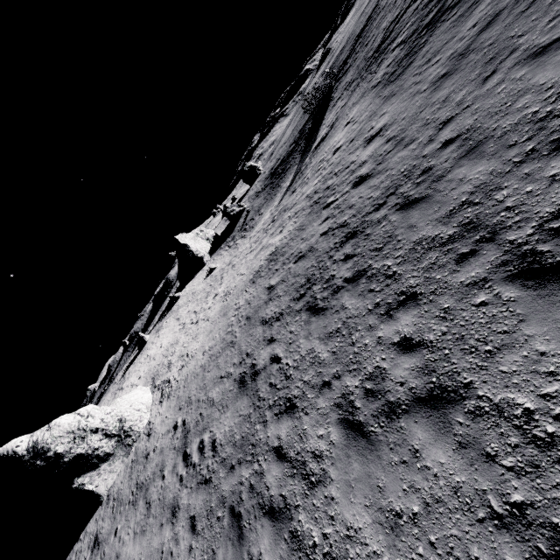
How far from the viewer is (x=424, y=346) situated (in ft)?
16.7

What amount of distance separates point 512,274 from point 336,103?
34106 mm

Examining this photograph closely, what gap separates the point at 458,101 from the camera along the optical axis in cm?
820

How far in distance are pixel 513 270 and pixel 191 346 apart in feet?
66.1

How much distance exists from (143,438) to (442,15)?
26.6m

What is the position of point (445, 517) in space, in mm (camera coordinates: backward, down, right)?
(-3619, 3071, 2143)

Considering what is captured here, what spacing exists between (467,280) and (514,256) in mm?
756

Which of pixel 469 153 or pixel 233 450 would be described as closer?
pixel 469 153

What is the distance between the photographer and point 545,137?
5164 mm

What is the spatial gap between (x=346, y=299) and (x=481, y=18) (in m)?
10.7

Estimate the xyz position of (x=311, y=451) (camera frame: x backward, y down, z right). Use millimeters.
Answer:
(-6039, 3689, 689)

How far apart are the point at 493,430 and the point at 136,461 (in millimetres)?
17056

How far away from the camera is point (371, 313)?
22.1 feet

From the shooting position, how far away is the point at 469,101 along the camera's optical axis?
7715 mm

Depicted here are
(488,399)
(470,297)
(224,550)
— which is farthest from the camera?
(224,550)

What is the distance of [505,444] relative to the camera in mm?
3494

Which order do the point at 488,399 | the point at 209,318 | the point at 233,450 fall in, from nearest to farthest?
1. the point at 488,399
2. the point at 233,450
3. the point at 209,318

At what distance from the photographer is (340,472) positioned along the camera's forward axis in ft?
17.0

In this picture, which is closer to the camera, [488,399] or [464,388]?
[488,399]

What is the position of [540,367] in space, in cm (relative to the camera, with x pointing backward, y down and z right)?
(-359, 112, 334)

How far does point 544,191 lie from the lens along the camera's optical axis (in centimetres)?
470

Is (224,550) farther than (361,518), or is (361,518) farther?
(224,550)

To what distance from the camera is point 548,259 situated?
4141mm
